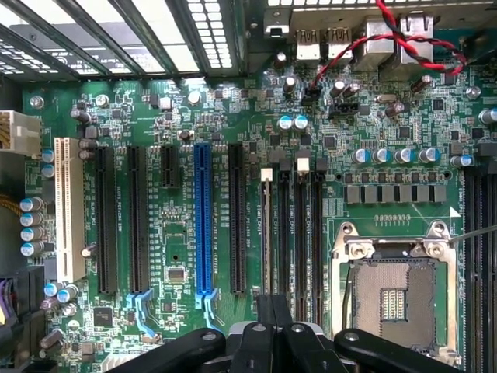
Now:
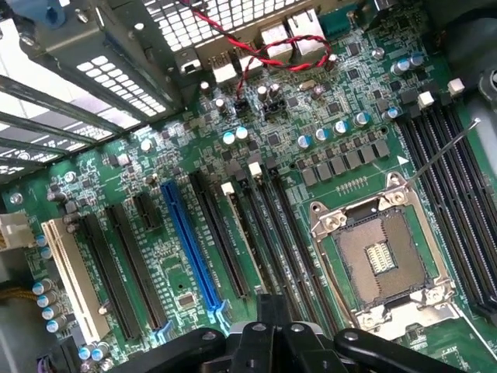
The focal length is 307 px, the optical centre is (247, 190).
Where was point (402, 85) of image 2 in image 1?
[484, 136]
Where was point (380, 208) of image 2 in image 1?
[413, 254]
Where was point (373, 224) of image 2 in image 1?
[400, 267]
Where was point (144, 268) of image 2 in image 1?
[145, 225]
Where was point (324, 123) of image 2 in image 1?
[388, 145]
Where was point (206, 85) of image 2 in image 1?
[283, 57]
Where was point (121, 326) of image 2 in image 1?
[99, 276]
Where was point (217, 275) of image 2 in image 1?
[217, 260]
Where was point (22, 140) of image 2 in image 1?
[71, 38]
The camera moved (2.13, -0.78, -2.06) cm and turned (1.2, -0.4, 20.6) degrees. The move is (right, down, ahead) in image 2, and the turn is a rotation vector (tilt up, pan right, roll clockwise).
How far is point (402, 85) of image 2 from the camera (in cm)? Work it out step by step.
In image 1: (484, 136)
Lens distortion: small
Corrected for the turn = (484, 136) rotated by (-1.2, 0.4, -20.6) degrees = (453, 62)
Shift in x = 453 − 402 = 51 px
Pixels from centre = 453 − 247 = 206 px
Depth = (focal length × move right − pixels from centre × move ahead) / shift = (307 × 2.13 − 206 × (-2.06)) / 51 = (653.91 − (-424.36)) / 51 = 1078.27 / 51 = 21.1 cm
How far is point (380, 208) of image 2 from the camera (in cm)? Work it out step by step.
In image 1: (413, 254)
Lens distortion: small
Corrected for the turn = (413, 254) rotated by (-1.2, 0.4, -20.6) degrees = (429, 197)
Shift in x = 429 − 380 = 49 px
Pixels from centre = 429 − 247 = 182 px
Depth = (focal length × move right − pixels from centre × move ahead) / shift = (307 × 2.13 − 182 × (-2.06)) / 49 = (653.91 − (-374.92)) / 49 = 1028.83 / 49 = 21.0 cm
